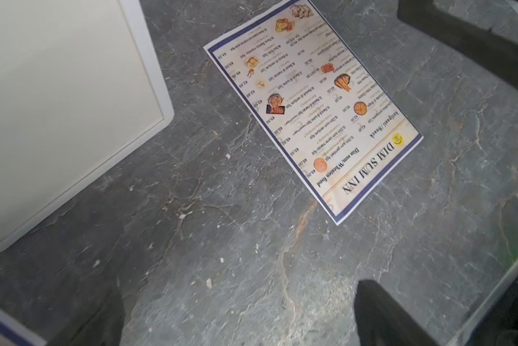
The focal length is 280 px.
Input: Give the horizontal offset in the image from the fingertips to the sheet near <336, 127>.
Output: 10.4 centimeters to the right, approximately.
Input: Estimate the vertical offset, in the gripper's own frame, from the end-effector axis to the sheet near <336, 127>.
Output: It's 2.7 centimeters down in the gripper's frame.
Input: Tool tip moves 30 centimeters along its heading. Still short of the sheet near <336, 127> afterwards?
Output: No.
